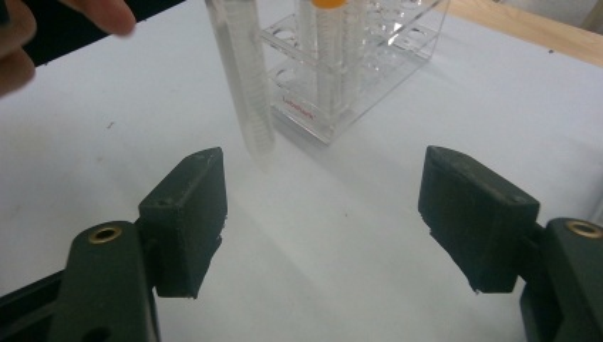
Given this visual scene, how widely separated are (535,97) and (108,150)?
38.6cm

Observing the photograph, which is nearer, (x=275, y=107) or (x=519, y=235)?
(x=519, y=235)

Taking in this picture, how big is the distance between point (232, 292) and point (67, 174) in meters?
0.18

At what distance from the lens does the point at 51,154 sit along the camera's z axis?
27.3 cm

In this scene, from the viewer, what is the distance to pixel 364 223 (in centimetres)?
21.8

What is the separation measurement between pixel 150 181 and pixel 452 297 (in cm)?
23.4

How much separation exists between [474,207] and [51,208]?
29.0 centimetres

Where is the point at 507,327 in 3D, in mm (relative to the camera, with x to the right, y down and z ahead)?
(118, 90, 176)

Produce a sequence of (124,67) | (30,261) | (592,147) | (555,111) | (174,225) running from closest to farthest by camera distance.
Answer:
(174,225) → (30,261) → (592,147) → (555,111) → (124,67)

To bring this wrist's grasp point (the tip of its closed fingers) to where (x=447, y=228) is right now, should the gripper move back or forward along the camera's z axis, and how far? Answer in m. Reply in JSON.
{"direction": "back", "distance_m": 0.025}

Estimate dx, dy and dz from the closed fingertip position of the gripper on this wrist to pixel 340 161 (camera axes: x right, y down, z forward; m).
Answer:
(0.023, -0.014, 0.138)

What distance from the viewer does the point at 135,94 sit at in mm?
314

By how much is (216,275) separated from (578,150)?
0.951ft

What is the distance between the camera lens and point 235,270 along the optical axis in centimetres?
20.5

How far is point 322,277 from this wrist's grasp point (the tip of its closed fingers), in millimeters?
106

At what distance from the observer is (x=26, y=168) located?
26.5 centimetres

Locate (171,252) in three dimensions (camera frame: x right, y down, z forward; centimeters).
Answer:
(-3.0, 1.9, 7.1)

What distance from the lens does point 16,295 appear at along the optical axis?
61 millimetres

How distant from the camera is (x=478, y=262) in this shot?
0.247 feet

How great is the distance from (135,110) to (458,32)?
0.35 m

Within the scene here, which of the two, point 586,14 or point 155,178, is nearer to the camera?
point 155,178

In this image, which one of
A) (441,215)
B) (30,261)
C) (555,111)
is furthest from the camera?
(555,111)

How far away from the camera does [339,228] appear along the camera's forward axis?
0.22 m

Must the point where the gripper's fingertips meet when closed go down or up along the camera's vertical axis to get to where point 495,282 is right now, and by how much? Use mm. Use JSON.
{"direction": "down", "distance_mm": 21}

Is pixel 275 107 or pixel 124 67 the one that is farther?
pixel 124 67

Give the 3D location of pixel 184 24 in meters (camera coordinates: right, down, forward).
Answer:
(-0.147, -0.183, 0.387)

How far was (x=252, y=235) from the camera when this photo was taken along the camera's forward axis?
218mm
